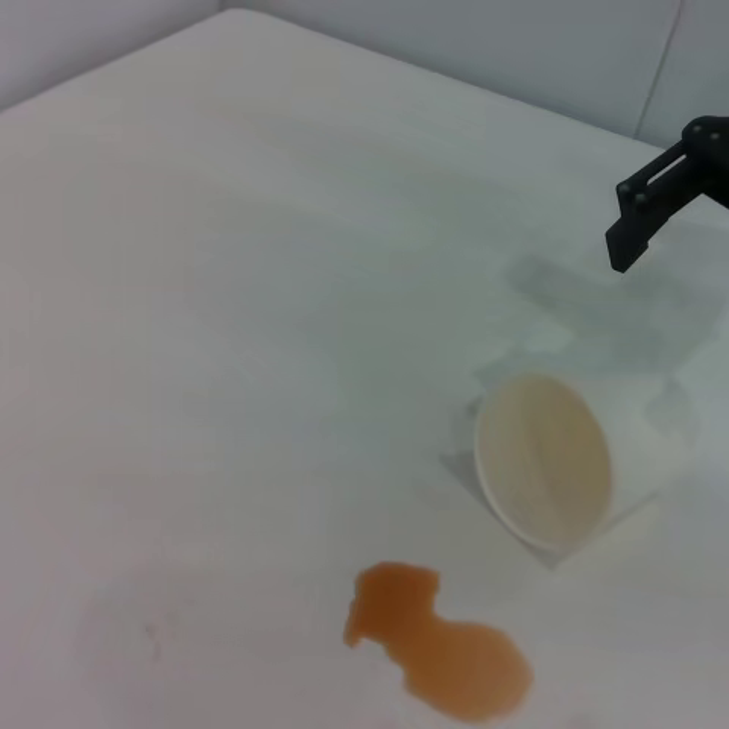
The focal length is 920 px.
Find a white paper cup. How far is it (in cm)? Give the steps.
Location: (571, 451)
Edges: (529, 374), (623, 514)
Apparent size = sqrt((623 - 529)^2 + (514 - 374)^2) = 169 px
Real size ≈ 7.8 cm
Depth = focal length * real size / apparent size = 920 * 7.8 / 169 = 42.5 cm
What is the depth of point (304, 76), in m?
0.735
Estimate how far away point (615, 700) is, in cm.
33.1
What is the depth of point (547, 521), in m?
0.397
